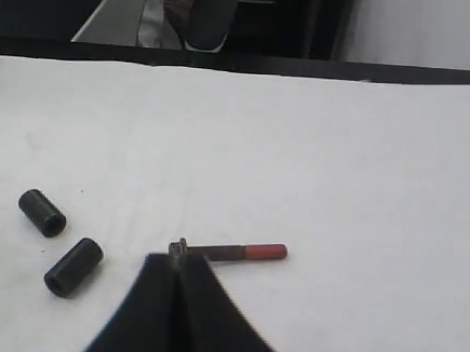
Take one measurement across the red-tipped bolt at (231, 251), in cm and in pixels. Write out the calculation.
Real size ≈ 7.7 cm
Endpoints: (168, 249), (286, 254)
Apparent size = sqrt((286 - 168)^2 + (254 - 249)^2) = 118 px
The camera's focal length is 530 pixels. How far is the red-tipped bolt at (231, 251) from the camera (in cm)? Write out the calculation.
Depth = focal length * real size / apparent size = 530 * 7.7 / 118 = 34.6 cm
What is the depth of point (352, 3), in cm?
130.7
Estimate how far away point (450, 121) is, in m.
0.502
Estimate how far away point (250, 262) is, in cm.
34.1
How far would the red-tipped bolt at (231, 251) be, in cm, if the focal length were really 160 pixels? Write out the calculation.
Depth = focal length * real size / apparent size = 160 * 7.7 / 118 = 10.4 cm
